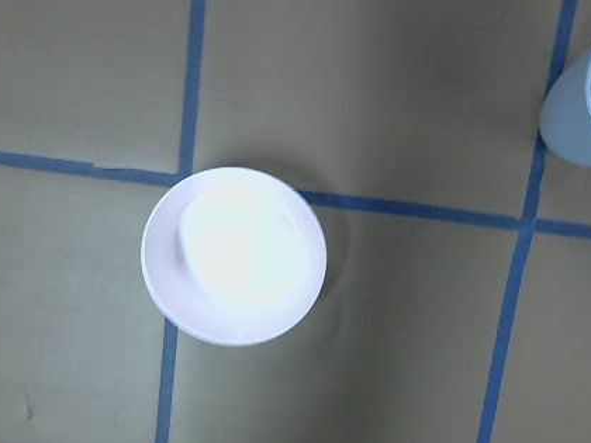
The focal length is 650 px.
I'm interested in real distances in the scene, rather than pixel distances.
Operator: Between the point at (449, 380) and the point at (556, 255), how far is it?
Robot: 11.7 centimeters
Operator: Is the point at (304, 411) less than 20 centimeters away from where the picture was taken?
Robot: No
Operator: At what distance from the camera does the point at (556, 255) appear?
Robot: 45.6 centimeters
